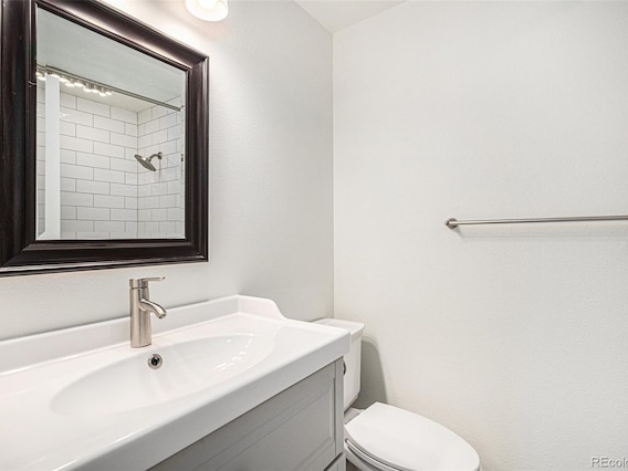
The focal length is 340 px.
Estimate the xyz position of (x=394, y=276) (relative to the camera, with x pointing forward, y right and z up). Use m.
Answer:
(1.68, 0.39, -0.20)

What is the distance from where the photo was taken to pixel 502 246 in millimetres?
1418

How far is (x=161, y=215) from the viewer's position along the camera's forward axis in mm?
1045

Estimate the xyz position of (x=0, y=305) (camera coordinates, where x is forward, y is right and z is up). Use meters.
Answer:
(0.73, -0.68, -0.15)

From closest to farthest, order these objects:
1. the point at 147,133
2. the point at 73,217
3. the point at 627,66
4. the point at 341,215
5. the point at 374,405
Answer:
the point at 73,217
the point at 147,133
the point at 627,66
the point at 374,405
the point at 341,215

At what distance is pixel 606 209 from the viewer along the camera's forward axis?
1.23 metres

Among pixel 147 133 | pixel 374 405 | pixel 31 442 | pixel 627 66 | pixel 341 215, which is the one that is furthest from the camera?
pixel 341 215

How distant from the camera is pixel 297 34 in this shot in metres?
1.61

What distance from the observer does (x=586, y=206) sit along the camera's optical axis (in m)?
1.27

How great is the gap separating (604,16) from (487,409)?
1.56 m

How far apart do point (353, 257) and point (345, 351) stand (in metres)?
0.90

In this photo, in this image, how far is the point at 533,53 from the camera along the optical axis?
1.36m

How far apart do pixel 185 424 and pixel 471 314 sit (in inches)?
51.3

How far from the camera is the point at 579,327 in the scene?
127cm

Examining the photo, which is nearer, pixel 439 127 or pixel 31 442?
pixel 31 442

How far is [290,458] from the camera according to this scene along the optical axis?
2.42 feet

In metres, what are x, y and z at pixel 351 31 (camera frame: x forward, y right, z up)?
(1.81, 0.19, 1.08)

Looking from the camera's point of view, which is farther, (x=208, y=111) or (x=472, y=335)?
(x=472, y=335)

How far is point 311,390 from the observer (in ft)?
2.66

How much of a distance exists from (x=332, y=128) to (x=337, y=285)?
854 mm

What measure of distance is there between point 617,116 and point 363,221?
1039 mm

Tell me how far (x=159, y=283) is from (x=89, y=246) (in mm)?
227

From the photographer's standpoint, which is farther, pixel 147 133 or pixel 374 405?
pixel 374 405
